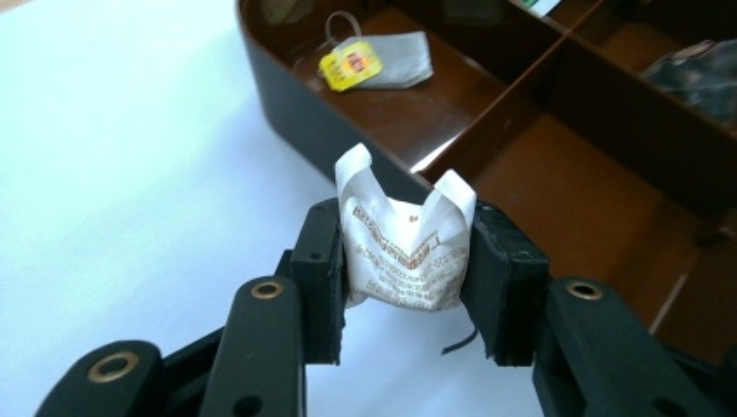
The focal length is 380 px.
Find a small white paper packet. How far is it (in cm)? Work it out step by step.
Pixel: (404, 252)
Endpoints: (341, 227), (470, 227)
Size in pixels = 470 - 341 = 129 px
Actual size: about 2.9 cm
Distance from the camera = focal length * actual size / size in pixels = 380 * 2.9 / 129 = 8.5 cm
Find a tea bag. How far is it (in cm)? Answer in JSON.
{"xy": [383, 59], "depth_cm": 22.5}
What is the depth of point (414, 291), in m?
0.09
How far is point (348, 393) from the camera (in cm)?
16.1
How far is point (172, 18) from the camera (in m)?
0.24
